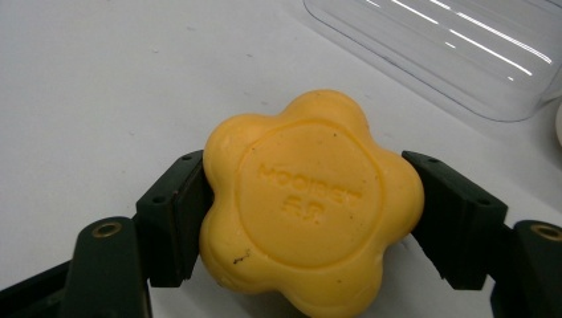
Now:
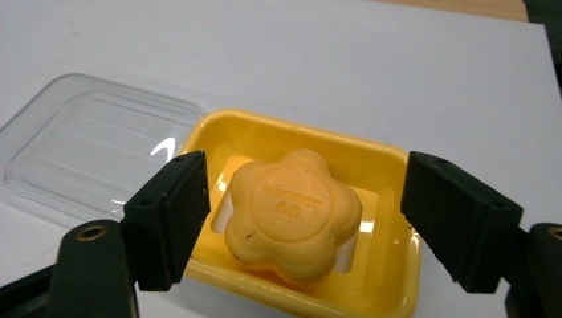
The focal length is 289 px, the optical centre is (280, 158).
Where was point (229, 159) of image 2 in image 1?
out of view
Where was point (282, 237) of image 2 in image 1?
moved
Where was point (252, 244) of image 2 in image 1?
moved
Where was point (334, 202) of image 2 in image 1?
moved
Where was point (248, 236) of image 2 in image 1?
moved
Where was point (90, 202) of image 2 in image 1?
[418, 59]
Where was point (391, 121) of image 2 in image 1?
out of view
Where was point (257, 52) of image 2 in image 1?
out of view
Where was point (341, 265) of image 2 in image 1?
out of view
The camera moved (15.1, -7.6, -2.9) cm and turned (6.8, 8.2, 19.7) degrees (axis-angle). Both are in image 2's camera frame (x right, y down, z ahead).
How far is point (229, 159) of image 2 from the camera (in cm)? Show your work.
In image 1: out of view, so can't triangulate
Estimated depth ~ 18.4 cm
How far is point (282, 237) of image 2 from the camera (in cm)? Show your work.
In image 1: it moved, so can't triangulate
Estimated depth ~ 12.1 cm
